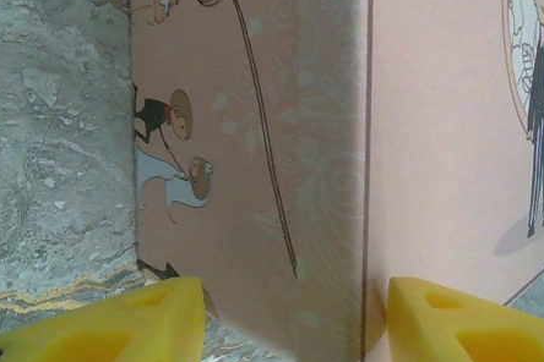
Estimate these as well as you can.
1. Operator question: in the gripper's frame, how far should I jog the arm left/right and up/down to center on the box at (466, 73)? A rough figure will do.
Go 4 centimeters right and 3 centimeters up.
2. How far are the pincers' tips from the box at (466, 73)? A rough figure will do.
The gap is 7 centimeters.
